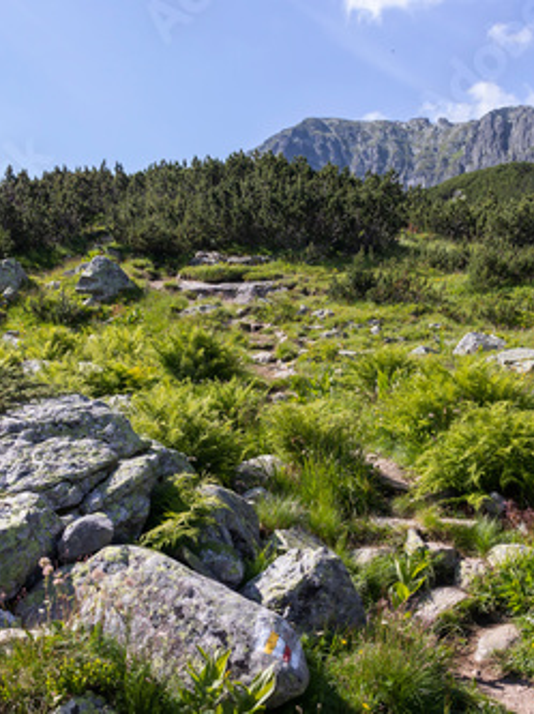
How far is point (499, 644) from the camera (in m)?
3.770
